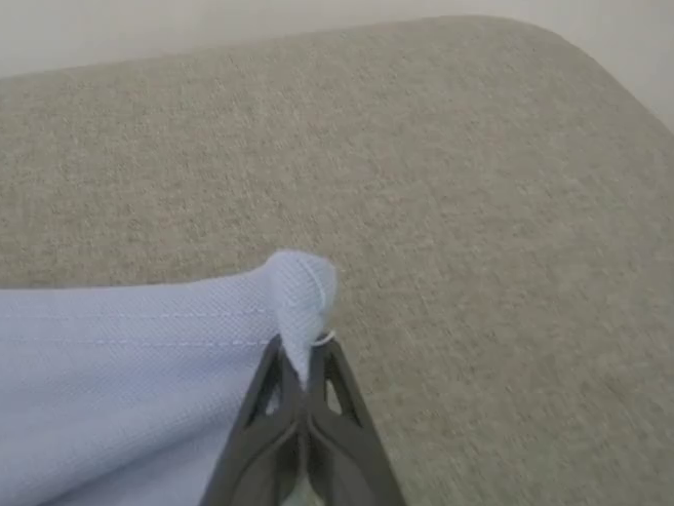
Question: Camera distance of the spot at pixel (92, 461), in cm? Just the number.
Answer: 13.0

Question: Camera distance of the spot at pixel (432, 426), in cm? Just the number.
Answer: 15.4

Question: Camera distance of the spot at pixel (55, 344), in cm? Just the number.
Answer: 15.0

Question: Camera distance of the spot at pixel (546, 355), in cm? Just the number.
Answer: 17.5

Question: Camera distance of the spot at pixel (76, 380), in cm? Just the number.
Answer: 14.4

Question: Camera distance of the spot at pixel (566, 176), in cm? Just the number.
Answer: 23.8

